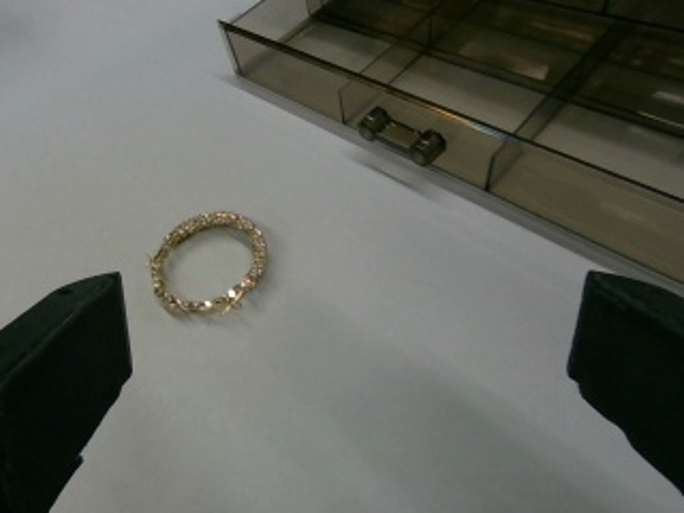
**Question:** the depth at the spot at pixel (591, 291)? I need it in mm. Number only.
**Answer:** 86

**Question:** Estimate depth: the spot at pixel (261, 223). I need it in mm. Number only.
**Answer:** 182

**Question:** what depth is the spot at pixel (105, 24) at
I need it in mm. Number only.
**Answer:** 305

